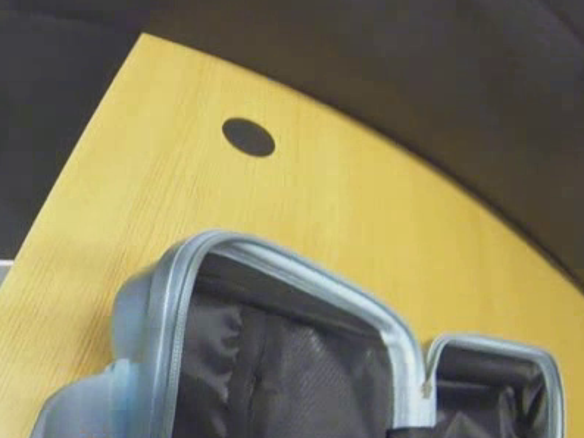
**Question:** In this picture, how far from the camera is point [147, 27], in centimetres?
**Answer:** Around 50cm.

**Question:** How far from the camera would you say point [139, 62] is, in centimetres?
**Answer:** Around 47cm.

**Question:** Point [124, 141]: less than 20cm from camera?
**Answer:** No.

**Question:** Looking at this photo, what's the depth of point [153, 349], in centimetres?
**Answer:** Around 17cm.

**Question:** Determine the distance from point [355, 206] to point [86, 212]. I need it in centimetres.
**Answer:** Around 28cm.

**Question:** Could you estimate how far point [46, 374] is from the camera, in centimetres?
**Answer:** Around 23cm.

